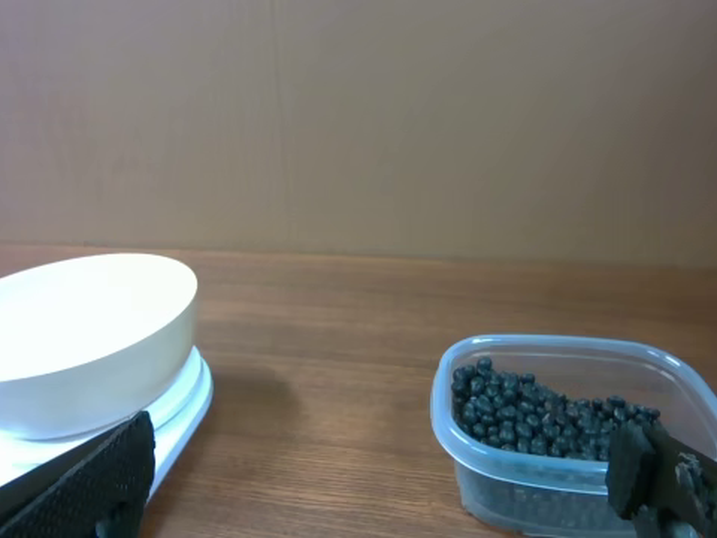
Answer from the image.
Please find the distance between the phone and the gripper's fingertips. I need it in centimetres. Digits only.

not in this picture

